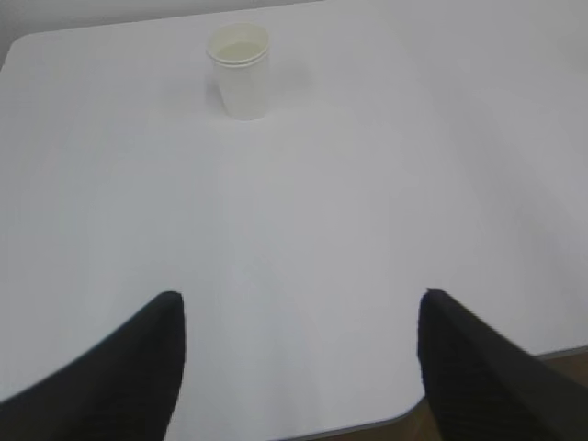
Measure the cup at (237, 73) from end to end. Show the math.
Actual size ≈ 10.4 cm
Endpoints: (237, 23), (237, 118)
Size in the image = 118 - 23 = 95 px
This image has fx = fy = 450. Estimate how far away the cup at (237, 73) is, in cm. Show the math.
Distance from the camera = focal length × actual size / size in the image = 450 × 10.4 / 95 = 49.3 cm
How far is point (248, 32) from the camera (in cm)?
50.4
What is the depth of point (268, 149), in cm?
50.1
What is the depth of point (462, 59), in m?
0.584
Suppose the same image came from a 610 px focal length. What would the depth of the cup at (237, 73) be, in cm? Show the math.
Distance from the camera = focal length × actual size / size in the image = 610 × 10.4 / 95 = 66.8 cm
